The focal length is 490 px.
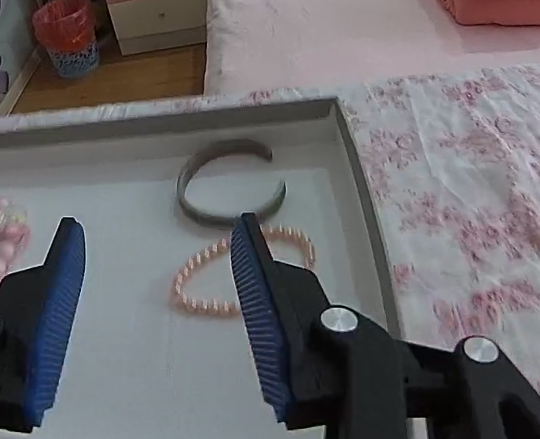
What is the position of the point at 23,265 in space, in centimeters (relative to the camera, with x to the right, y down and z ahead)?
(-13.8, 3.2, 25.3)

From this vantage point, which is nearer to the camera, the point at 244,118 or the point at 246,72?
the point at 244,118

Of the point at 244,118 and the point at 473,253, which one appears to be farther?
the point at 244,118

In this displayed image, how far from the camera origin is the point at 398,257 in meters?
0.25

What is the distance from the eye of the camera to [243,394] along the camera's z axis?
202mm

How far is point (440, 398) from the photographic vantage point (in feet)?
0.26

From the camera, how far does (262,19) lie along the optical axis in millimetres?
1086

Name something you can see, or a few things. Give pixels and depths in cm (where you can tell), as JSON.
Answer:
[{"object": "pink pearl bracelet", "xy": [211, 282]}, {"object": "tray", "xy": [365, 195], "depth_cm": 23.9}, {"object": "cuff", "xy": [231, 187], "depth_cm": 28.5}]

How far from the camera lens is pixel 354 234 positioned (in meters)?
0.25

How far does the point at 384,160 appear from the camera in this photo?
296mm

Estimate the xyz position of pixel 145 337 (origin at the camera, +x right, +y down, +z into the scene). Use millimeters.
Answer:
(-56, 58, 222)

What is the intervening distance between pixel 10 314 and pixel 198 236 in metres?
0.18

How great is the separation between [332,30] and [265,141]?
82.5cm

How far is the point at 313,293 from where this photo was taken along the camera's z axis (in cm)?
9.7

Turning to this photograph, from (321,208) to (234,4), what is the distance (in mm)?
1044

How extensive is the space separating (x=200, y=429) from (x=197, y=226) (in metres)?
0.12

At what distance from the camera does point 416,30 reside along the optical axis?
0.99m

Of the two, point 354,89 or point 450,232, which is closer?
point 450,232
